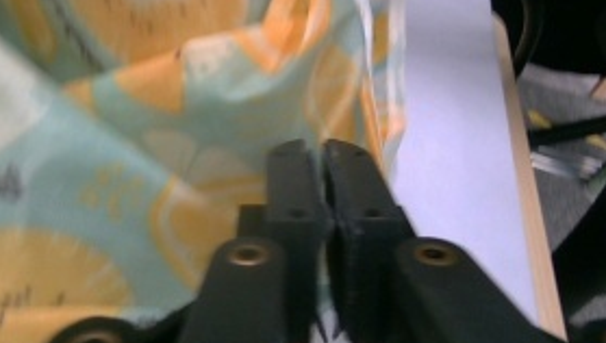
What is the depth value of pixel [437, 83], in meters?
0.262 m

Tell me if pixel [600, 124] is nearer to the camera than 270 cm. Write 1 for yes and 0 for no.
1

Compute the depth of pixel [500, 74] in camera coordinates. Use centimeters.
28.6 cm

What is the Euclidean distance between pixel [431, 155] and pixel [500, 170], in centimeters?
3.7 cm

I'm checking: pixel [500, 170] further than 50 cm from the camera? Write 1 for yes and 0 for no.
0

